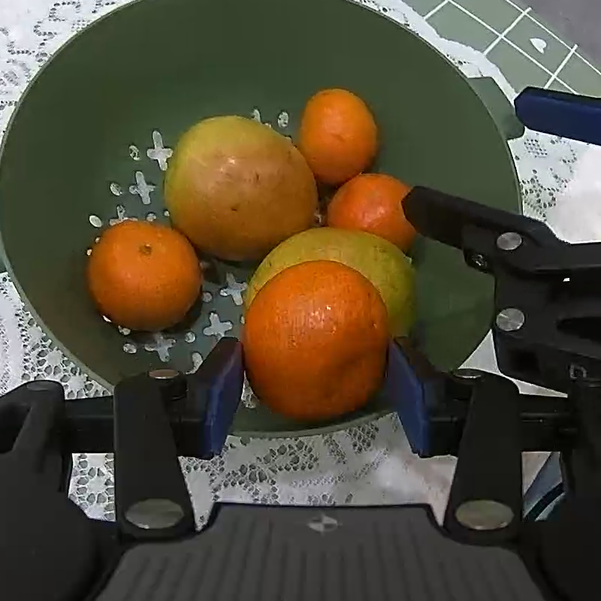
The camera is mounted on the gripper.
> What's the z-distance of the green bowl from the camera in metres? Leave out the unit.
0.247
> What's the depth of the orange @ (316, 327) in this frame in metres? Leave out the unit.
0.139
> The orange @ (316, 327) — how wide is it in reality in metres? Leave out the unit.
0.038
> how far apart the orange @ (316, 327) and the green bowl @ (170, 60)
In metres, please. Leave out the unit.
0.163
